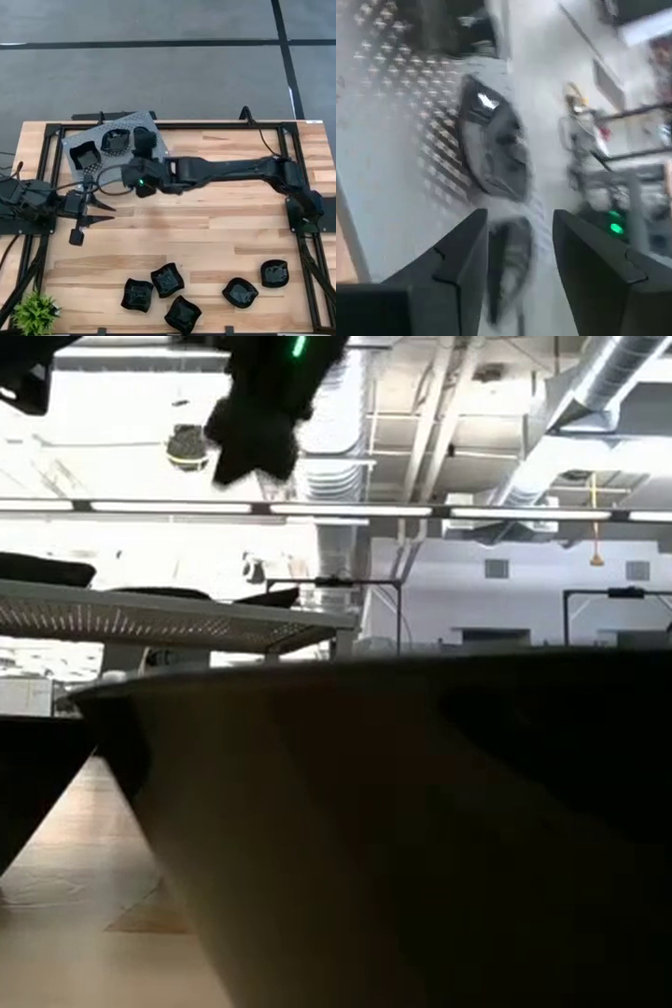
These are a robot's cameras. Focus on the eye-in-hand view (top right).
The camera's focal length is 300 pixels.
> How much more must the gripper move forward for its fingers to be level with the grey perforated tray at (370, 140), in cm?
~7.6 cm
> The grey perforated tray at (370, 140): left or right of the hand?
left
